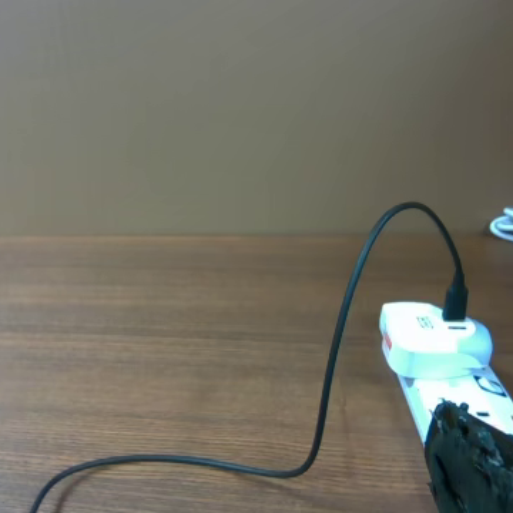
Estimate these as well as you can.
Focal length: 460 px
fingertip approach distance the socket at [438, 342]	7.6 inches
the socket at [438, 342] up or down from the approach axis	down
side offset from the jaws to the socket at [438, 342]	right: 6.3 inches
